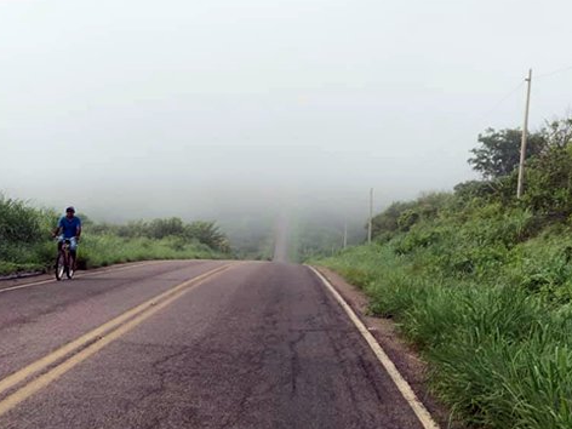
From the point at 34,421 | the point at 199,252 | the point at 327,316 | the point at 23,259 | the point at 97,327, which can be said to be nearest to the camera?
the point at 34,421

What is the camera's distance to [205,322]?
8328mm

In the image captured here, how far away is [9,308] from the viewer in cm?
872

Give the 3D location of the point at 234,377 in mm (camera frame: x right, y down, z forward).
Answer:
(-502, 1587, 5533)

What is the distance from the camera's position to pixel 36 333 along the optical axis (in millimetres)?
6893

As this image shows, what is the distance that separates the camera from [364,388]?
5.45 metres

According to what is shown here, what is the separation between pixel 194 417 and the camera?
4.36 m

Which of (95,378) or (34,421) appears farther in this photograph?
(95,378)

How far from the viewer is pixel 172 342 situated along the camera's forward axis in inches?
270

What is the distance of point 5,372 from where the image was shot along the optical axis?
5188mm

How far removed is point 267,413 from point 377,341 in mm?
3514

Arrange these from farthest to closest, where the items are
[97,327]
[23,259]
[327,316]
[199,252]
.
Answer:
[199,252] > [23,259] > [327,316] > [97,327]

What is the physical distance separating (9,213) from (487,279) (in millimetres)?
13945

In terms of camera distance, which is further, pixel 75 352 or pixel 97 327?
pixel 97 327

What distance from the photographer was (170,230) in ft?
201

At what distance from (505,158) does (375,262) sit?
28480 millimetres

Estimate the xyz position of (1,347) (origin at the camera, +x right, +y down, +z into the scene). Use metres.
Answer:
(-3.10, 1.45, 6.15)

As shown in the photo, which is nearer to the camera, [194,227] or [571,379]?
[571,379]

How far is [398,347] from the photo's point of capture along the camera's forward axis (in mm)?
7502

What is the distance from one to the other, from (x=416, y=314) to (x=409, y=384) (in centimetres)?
224

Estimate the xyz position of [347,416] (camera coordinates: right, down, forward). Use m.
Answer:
(0.50, 1.64, 4.63)

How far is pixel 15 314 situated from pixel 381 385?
5524mm

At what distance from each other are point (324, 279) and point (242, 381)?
44.4ft
